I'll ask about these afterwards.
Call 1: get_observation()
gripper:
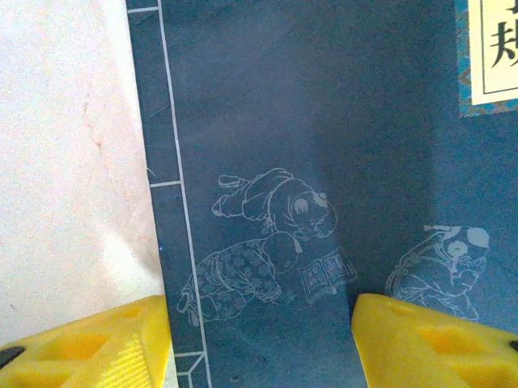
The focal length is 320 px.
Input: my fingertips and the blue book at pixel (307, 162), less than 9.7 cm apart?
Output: Yes.
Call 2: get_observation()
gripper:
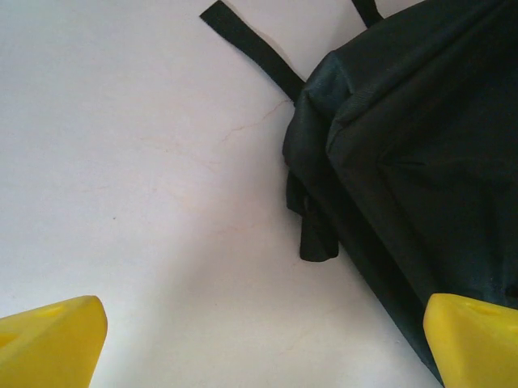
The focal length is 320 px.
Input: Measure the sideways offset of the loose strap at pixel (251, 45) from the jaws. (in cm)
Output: Left: 1 cm.
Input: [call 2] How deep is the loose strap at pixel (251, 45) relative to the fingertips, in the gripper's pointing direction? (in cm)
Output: 21 cm.
